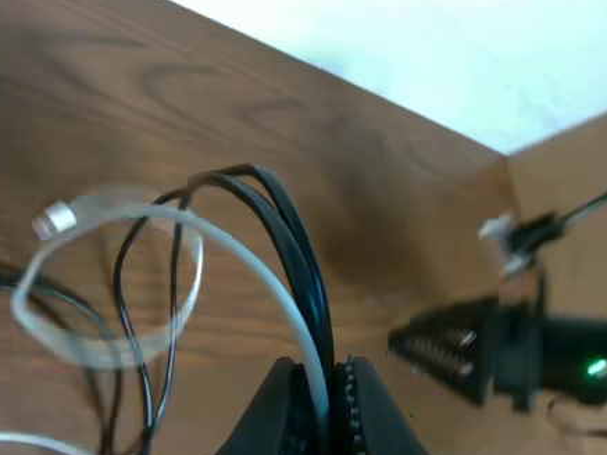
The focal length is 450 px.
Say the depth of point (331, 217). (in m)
Around 0.525 meters.
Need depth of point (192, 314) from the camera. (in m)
Somewhere near 0.375 meters.
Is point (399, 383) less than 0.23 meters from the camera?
no
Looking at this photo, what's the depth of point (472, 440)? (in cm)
I'd estimate 58.3 centimeters.
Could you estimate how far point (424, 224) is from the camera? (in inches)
Approximately 25.8 inches.
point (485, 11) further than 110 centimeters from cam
no
